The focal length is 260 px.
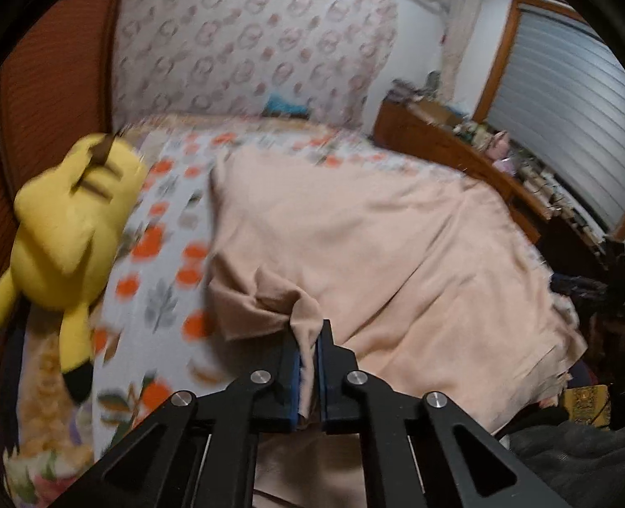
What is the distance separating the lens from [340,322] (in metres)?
0.152

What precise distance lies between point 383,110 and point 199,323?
2422 mm

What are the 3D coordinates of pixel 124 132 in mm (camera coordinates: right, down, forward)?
(-847, -566, 841)

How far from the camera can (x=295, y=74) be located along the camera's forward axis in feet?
5.424

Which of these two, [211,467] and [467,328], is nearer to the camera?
[211,467]

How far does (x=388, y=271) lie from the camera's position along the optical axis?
0.657 feet

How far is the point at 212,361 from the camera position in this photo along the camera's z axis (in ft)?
0.425

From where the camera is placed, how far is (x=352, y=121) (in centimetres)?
205.0

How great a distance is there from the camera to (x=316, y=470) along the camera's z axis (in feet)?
0.290

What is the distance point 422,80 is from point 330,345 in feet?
8.719

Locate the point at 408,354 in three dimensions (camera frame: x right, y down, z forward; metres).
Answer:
(0.063, 0.065, 0.151)

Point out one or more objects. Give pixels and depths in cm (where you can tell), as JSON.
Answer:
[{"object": "pale peach garment", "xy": [357, 244], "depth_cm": 21.6}, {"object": "yellow plush toy", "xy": [70, 227]}]

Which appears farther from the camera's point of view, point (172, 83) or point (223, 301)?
point (172, 83)

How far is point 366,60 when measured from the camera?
165.8cm

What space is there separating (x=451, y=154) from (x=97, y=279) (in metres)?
1.838

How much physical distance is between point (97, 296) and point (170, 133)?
0.881m

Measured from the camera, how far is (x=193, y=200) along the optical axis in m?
0.226

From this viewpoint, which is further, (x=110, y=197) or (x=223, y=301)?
(x=110, y=197)
